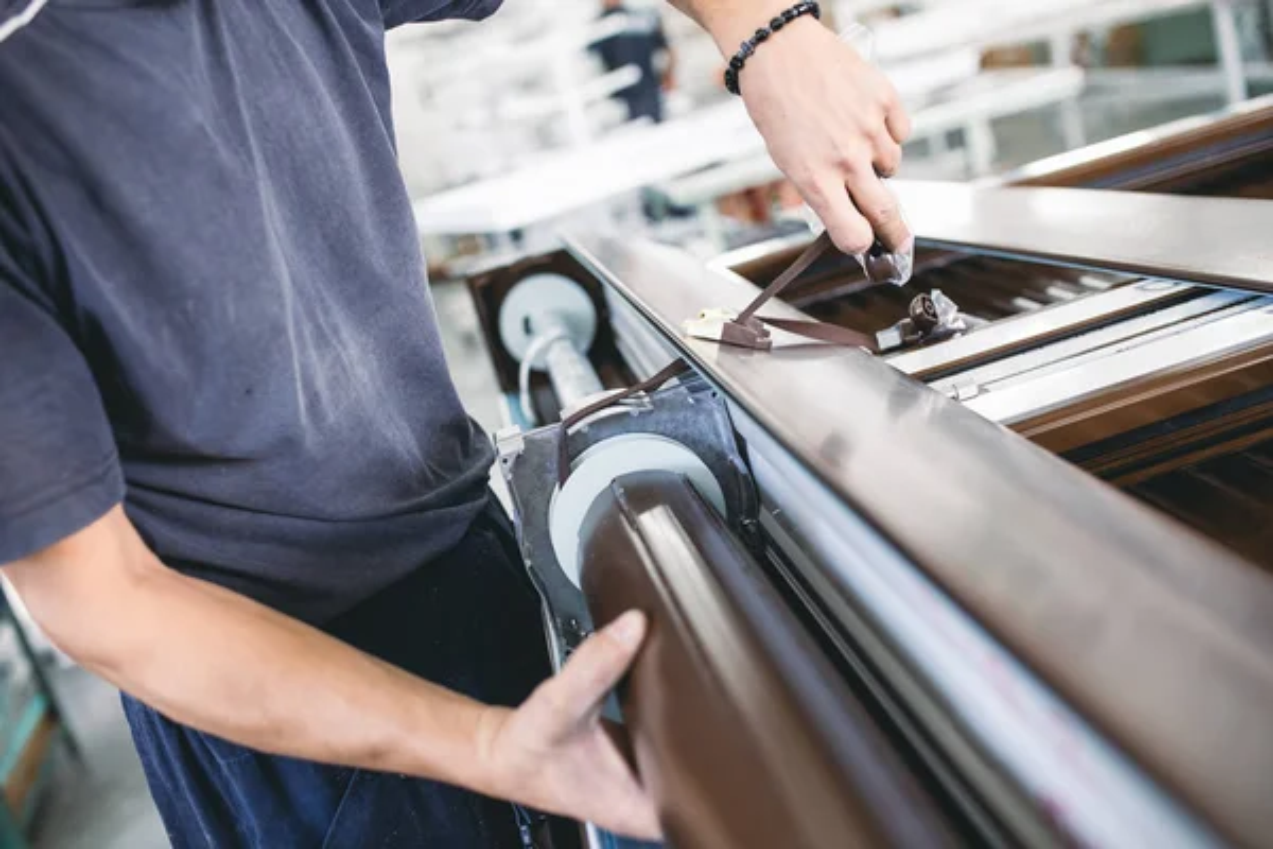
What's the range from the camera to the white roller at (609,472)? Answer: Approximately 130 centimetres
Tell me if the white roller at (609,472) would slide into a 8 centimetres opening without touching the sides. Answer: Nope
